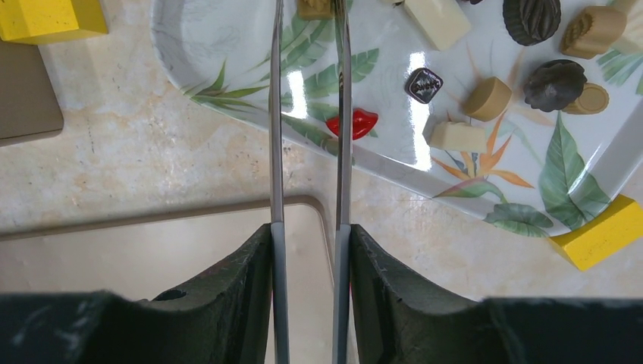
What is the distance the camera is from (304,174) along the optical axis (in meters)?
0.23

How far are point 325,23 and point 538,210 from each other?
0.19 meters

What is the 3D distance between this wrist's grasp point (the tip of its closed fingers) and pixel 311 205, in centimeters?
8.5

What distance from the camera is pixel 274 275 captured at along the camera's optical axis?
118 millimetres

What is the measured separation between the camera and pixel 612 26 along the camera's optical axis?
0.555 ft

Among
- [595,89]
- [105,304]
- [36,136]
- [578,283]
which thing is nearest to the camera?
[105,304]

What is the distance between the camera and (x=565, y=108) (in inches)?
7.70

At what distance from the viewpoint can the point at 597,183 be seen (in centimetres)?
21.3

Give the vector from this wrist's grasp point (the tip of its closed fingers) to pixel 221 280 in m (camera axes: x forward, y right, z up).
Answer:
(-0.067, -0.021, -0.004)

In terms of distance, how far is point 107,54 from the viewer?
0.709 ft

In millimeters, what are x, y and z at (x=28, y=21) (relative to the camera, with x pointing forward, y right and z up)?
(189, -171, 94)

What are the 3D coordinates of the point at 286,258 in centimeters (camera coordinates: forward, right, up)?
(25.3, -2.7, -5.7)

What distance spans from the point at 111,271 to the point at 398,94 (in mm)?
263

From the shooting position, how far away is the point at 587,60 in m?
0.20

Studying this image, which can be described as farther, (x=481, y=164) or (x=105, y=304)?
(x=481, y=164)

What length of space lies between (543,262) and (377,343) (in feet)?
0.77

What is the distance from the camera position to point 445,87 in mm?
205

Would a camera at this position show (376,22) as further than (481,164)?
No

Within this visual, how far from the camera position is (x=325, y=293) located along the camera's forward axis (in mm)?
261

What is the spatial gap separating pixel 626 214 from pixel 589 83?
85 millimetres

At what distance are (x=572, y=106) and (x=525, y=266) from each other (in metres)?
0.12

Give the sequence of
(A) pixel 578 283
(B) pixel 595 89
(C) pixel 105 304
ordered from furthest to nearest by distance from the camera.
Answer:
(A) pixel 578 283 → (B) pixel 595 89 → (C) pixel 105 304

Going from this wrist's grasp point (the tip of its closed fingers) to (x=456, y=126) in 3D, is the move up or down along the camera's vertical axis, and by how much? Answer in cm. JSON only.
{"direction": "up", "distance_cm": 5.4}

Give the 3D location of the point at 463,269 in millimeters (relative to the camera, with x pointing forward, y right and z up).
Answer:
(249, 108, -65)

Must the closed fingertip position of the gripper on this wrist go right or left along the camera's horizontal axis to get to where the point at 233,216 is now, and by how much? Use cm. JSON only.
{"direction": "left", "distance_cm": 6.2}

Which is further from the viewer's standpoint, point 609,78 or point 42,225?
point 42,225

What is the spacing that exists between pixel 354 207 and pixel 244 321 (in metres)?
0.17
